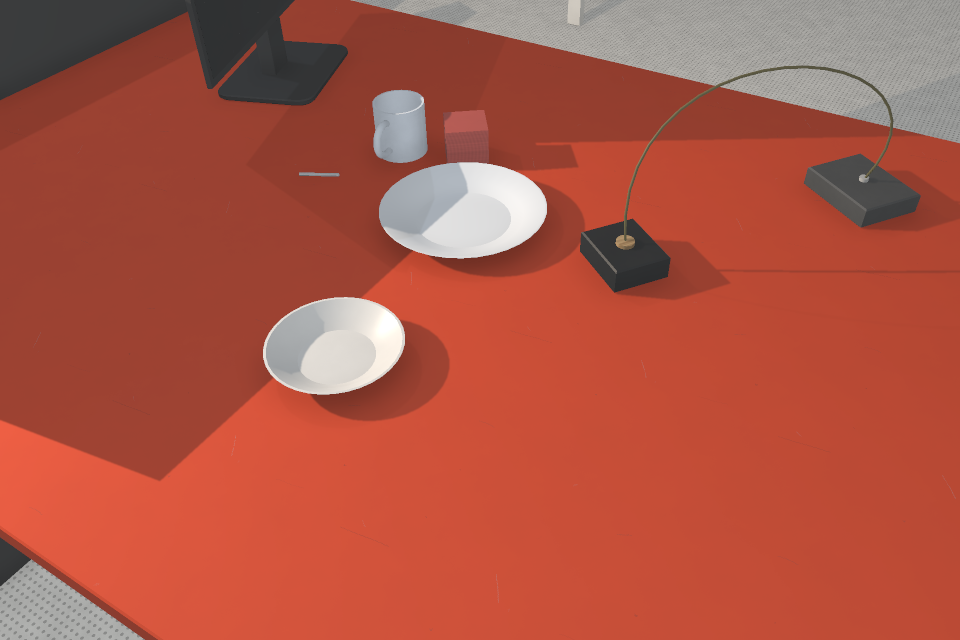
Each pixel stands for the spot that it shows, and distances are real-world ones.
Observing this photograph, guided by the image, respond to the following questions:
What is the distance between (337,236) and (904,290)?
2.321ft

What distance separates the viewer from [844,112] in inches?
126.55

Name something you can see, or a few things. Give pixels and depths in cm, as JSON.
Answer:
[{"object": "plate", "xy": [334, 345], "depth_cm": 96.6}]

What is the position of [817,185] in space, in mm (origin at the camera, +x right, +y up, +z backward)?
(462, 184, -1169)

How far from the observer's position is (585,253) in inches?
42.32

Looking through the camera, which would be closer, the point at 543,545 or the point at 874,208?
the point at 543,545

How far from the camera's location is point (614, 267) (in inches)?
39.90

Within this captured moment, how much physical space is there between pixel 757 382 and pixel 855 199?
35.7cm

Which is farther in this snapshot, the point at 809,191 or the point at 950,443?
the point at 809,191

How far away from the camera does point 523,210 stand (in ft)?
3.758

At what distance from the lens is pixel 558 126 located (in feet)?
4.370

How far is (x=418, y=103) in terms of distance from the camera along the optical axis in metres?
1.262

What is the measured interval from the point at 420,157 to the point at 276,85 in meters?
0.339

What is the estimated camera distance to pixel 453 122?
122.7 cm

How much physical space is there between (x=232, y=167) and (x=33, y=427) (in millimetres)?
513

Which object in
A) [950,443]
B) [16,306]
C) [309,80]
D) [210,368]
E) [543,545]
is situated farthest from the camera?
[309,80]

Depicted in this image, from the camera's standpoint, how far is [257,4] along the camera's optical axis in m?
1.345

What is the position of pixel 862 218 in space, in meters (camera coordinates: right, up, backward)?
(0.495, 0.131, -1.106)
